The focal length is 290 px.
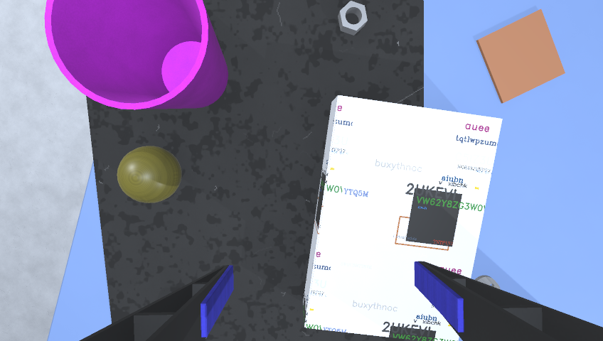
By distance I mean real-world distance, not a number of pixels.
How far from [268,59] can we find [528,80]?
21.1 centimetres

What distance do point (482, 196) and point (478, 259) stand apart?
0.248 feet

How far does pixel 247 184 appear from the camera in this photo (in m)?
0.24

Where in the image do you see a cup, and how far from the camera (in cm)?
[138,52], 19.6 cm

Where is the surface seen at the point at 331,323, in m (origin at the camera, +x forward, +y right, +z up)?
(0.216, 0.023, -0.114)

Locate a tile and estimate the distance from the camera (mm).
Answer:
(520, 56), 233 mm

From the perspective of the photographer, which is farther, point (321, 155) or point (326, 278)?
point (321, 155)

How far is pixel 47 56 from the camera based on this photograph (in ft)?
2.79

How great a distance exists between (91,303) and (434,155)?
0.30 m

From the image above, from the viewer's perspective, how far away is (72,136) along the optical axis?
0.87 metres

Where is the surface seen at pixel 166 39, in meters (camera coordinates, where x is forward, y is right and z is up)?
(0.212, -0.098, 0.096)

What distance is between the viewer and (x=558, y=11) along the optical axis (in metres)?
0.23

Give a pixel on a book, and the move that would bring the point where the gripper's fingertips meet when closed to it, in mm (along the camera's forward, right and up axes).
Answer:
(395, 214), offset (54, 56, 24)

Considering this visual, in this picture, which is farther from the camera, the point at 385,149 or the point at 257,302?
the point at 257,302

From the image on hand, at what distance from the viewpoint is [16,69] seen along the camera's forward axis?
33.53 inches

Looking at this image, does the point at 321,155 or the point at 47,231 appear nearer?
the point at 321,155

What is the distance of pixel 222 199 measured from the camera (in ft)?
0.79

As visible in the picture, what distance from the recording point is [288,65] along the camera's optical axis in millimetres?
231

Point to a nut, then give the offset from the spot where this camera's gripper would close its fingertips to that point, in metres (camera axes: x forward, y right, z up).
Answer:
[354,10], offset (0.068, 0.029, 0.180)

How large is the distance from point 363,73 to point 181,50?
144 millimetres

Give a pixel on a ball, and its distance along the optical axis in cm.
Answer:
[149, 174], 19.6 cm

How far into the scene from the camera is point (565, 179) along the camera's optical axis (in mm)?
247
